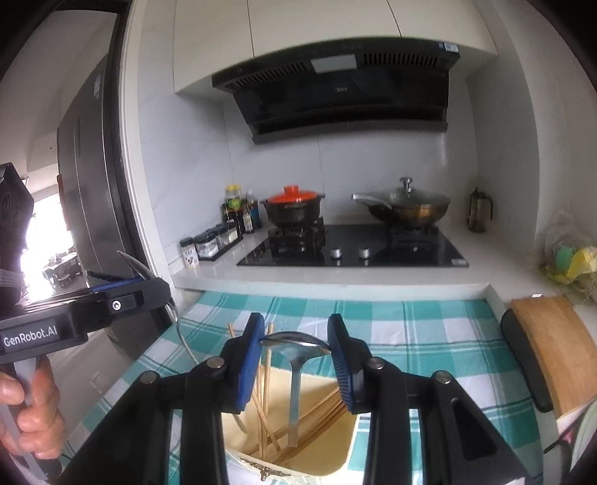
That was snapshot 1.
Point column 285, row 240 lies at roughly 85.8 centimetres from the camera.
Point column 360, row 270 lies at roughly 63.1 centimetres from the camera.
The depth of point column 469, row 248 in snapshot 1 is 64.4 centimetres.
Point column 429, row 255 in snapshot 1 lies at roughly 63.7 centimetres from the camera.
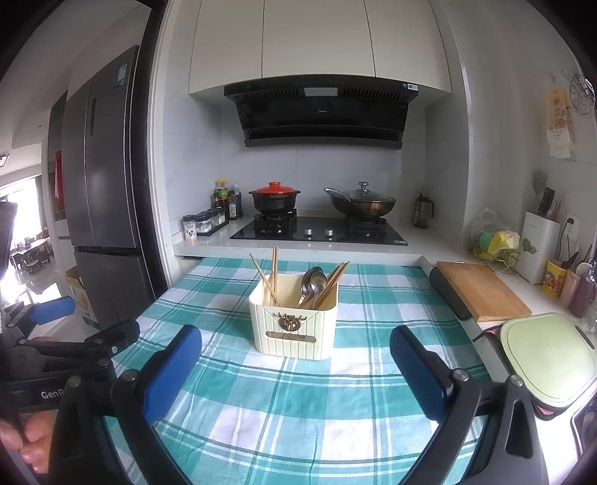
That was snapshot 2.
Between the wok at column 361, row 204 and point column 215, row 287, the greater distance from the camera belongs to the wok at column 361, row 204.
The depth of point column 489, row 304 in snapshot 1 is 43.3 centimetres.
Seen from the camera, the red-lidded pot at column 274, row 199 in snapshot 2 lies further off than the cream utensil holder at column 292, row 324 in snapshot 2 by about 63.6 centimetres.
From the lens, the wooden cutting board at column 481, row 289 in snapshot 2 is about 47.6 centimetres away.
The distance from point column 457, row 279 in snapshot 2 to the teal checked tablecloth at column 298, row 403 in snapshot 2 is 53.8 centimetres.
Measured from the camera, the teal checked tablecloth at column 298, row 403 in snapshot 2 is 33.3 centimetres away.
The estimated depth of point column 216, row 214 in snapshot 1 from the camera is 104.7 centimetres.
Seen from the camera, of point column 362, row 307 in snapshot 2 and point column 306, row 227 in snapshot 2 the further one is point column 306, row 227 in snapshot 2.
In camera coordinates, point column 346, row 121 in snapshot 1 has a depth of 82.8 centimetres.
